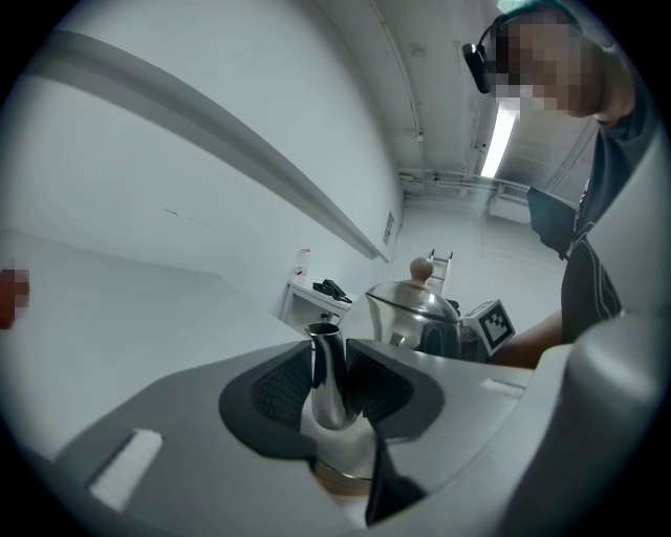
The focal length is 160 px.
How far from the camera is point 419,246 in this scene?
9.723ft

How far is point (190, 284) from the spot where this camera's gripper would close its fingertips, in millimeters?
625

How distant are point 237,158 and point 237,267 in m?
0.606

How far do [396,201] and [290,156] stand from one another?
8.210 ft

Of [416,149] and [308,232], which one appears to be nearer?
[308,232]

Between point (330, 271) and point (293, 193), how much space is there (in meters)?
0.909

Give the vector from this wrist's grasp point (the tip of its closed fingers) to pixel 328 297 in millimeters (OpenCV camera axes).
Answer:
(-45, 156, 961)

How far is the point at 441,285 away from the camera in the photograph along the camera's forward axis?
261.9 cm

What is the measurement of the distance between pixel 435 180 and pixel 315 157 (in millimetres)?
2239

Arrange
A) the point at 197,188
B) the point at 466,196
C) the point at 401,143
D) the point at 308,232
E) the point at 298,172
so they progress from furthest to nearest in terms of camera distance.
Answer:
1. the point at 466,196
2. the point at 401,143
3. the point at 308,232
4. the point at 298,172
5. the point at 197,188

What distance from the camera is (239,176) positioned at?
0.702 m

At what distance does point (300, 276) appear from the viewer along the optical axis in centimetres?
121.8

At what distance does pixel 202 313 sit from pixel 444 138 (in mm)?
3076

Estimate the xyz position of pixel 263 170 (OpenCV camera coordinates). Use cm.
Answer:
(-41.4, -56.9, 80.3)

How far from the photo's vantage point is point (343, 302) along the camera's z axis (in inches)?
41.86

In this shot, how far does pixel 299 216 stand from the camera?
45.16 inches

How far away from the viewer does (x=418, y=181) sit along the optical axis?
2515 mm

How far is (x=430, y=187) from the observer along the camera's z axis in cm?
267.3

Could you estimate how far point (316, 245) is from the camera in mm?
1402

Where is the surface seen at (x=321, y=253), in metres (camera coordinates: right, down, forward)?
(-0.120, -0.128, 1.484)

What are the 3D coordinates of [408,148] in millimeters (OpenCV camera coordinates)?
(1126, -1799, 1938)

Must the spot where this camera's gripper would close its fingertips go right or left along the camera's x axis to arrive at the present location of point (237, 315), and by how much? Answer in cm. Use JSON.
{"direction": "left", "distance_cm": 27.9}

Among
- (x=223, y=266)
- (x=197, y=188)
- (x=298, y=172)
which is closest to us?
(x=197, y=188)

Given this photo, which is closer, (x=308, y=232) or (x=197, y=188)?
(x=197, y=188)

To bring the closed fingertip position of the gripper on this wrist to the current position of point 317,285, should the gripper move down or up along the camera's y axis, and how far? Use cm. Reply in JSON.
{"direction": "down", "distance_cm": 9.6}

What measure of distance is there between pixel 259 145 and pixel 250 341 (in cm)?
89.4

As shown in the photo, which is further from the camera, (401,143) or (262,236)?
(401,143)
